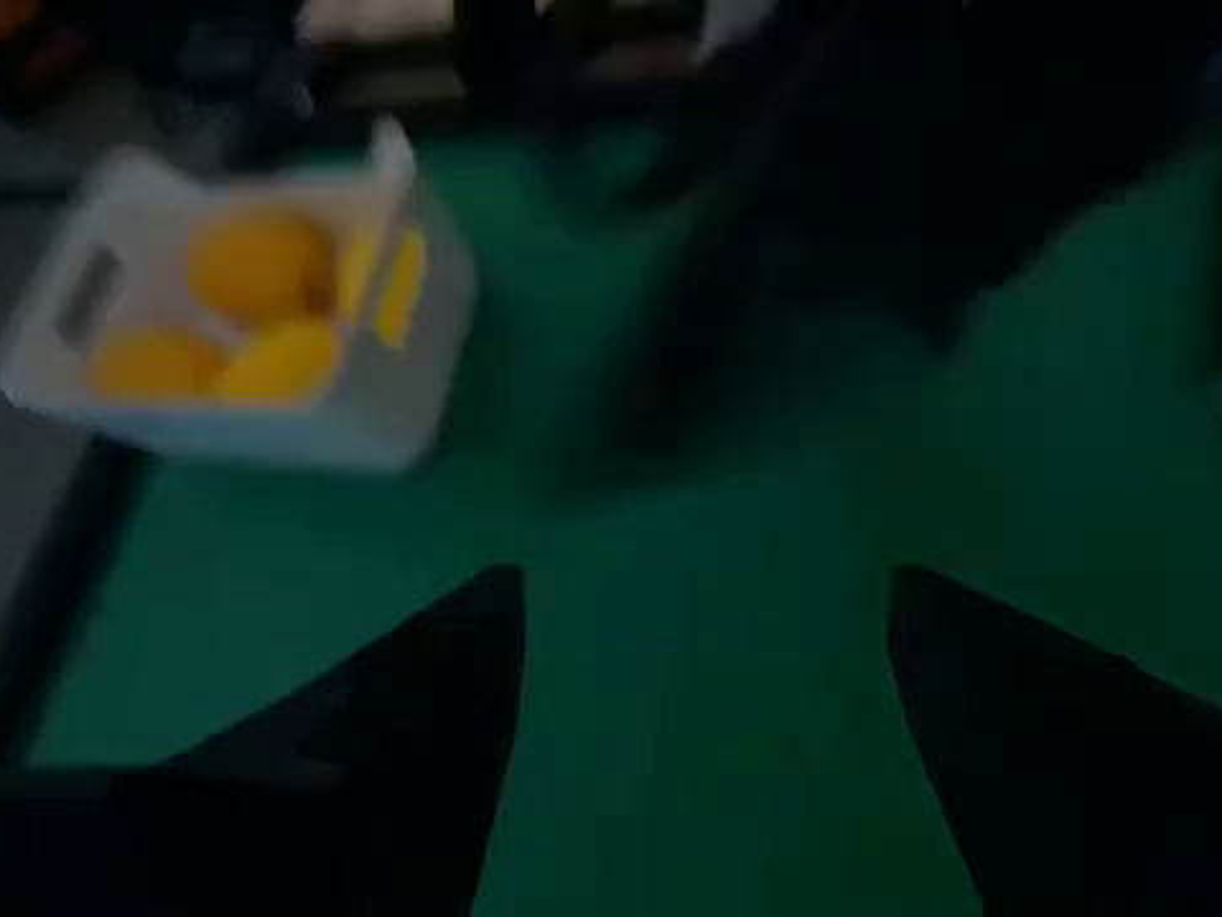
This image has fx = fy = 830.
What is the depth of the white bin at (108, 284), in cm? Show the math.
Physical size ≈ 21.0 cm
Edge pixels: (39, 269), (473, 305)
Apparent size = √((473 - 39)² + (305 - 269)²) = 435 px
Distance from the camera = focal length · physical size / apparent size = 830 · 21.0 / 435 = 40.1 cm
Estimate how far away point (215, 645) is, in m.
0.373
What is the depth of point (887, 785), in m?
0.264
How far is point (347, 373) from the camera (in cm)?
31.5
